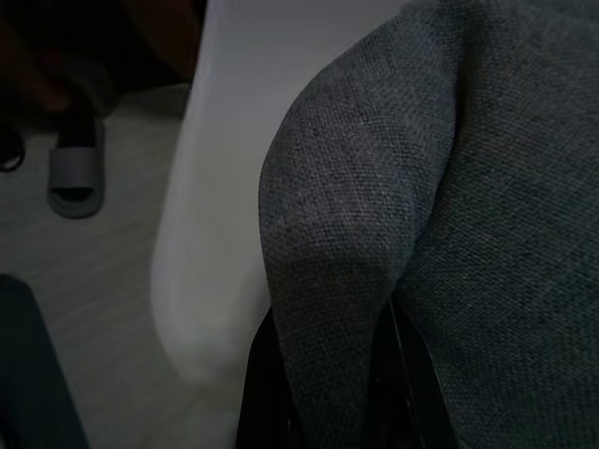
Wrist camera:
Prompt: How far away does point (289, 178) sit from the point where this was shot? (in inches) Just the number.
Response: 3.0

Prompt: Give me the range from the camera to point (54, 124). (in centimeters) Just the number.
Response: 89.1

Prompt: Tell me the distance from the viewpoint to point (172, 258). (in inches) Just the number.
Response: 13.6

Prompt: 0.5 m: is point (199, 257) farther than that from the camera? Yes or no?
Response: no

